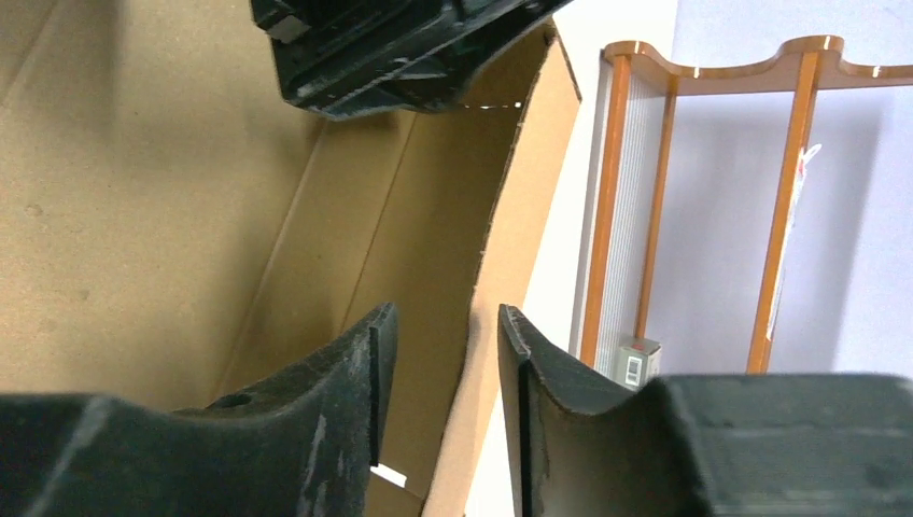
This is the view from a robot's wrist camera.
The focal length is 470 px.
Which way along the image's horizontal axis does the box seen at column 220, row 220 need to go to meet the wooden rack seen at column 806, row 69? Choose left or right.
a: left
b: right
b

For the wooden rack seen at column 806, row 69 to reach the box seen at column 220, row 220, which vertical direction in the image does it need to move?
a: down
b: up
a

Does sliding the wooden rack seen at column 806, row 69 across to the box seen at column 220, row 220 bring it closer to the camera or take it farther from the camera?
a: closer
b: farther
a

